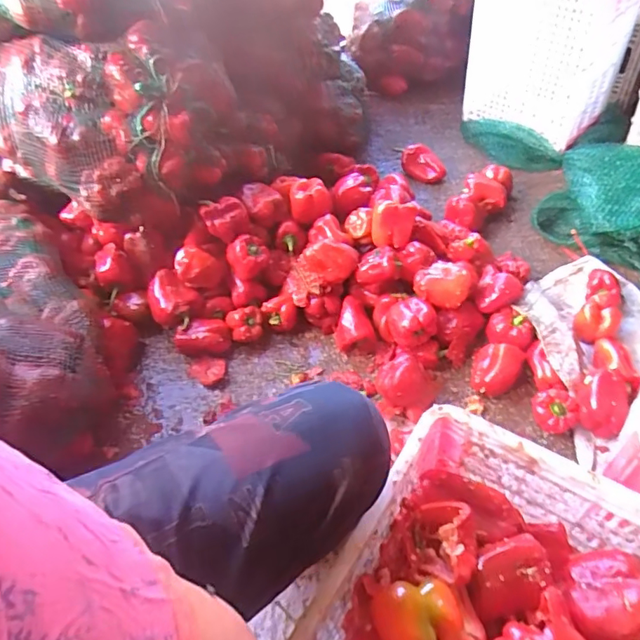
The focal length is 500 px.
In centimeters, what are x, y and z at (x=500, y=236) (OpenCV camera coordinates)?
(46.2, -21.5, 122.5)

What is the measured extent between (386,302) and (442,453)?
0.39 m

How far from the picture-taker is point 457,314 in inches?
38.95

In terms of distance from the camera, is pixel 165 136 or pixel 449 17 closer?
pixel 165 136

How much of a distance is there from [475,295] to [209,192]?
0.66 meters

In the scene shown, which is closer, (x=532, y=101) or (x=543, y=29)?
(x=543, y=29)

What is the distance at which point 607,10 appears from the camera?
1150mm

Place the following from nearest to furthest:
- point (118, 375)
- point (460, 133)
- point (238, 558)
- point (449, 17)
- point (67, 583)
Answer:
point (67, 583)
point (238, 558)
point (118, 375)
point (460, 133)
point (449, 17)

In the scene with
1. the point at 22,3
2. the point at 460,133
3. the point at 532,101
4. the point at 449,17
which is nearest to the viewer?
the point at 22,3

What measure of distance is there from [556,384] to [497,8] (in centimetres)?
104.2

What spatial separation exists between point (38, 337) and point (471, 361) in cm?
75.7

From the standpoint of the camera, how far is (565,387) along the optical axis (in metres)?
0.89

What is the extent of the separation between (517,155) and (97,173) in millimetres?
1113

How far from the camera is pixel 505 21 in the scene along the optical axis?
1.29m

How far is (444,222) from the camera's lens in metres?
1.16

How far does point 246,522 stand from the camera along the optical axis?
1.349 feet

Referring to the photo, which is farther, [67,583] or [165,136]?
[165,136]

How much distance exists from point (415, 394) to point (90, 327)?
0.59m

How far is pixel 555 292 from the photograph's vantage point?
109.6cm

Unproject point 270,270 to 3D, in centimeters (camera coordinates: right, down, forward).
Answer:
(-9.6, -10.9, 107.1)

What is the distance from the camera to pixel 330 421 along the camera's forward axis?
17.34 inches

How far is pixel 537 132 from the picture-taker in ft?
4.62

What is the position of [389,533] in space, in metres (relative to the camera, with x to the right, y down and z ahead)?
(0.091, 0.261, 0.640)
